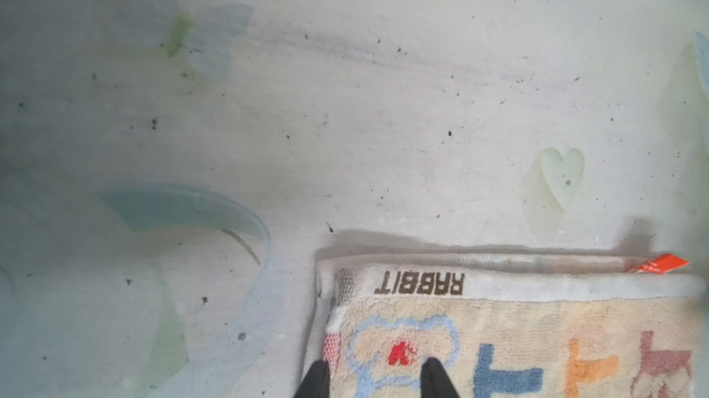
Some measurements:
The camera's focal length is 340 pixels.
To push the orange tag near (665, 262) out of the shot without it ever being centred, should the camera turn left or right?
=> left
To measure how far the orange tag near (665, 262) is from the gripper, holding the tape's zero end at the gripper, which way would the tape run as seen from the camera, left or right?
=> right
